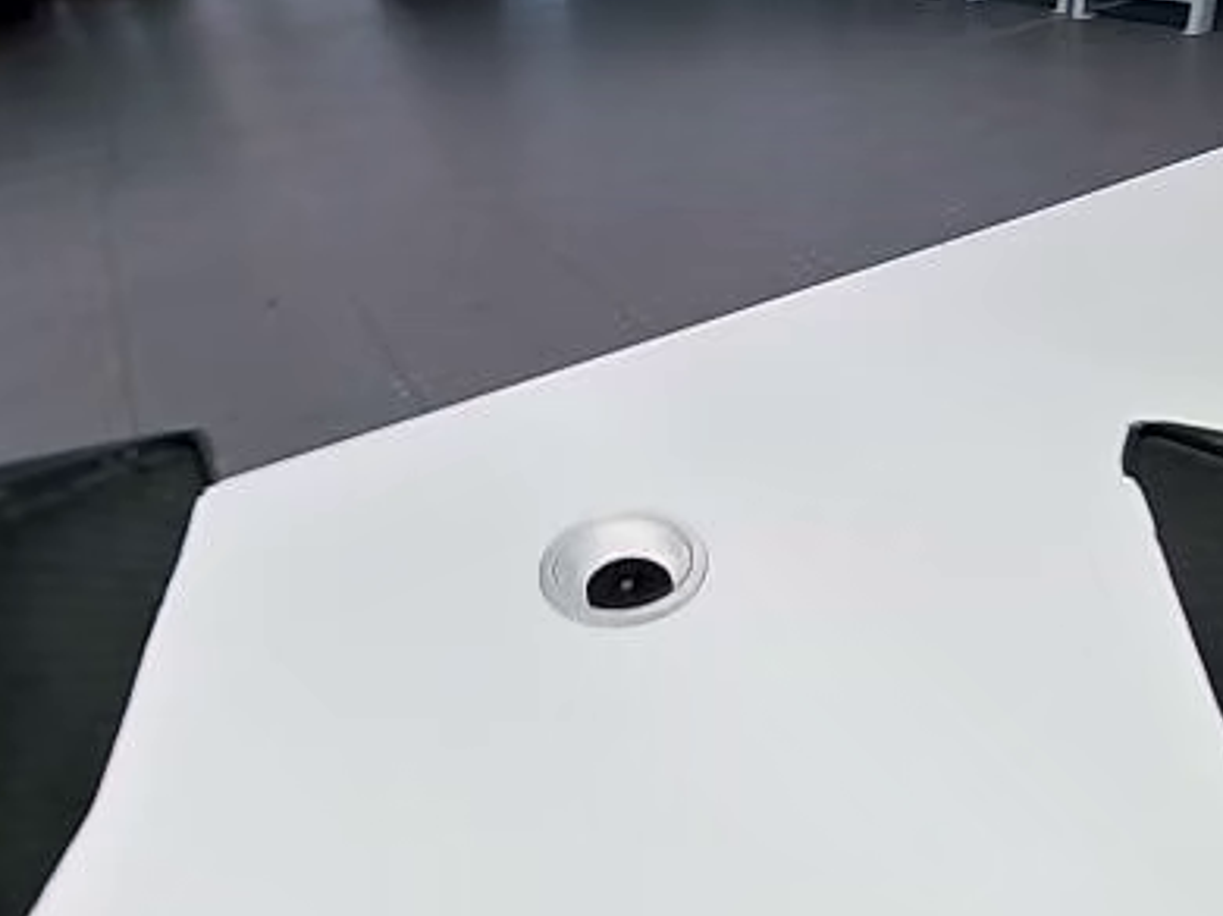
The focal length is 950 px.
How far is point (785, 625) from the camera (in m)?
0.333
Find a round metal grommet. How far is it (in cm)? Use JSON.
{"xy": [619, 569], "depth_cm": 36.4}
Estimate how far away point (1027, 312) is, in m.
0.529
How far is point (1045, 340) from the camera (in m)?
0.499
